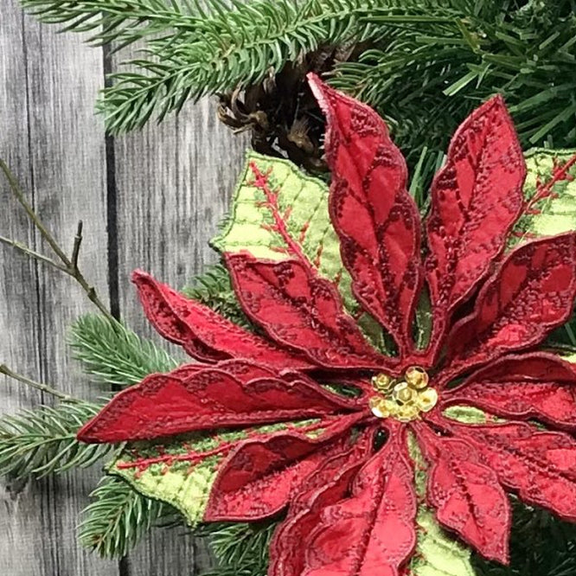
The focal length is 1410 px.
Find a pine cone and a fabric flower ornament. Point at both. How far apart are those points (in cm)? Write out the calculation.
Pine cone: at (284, 108), depth: about 55.8 cm
Fabric flower ornament: at (390, 382), depth: about 48.1 cm
Offset across the image: about 11.6 cm
Depth offset = 55.8 - 48.1 = 7.7 cm
Distance = sqrt(offset across the image^2 + depth offset^2) = sqrt(11.6^2 + 7.7^2) = 13.9 cm
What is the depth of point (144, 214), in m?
0.73
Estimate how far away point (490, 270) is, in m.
0.47
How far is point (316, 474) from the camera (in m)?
0.47
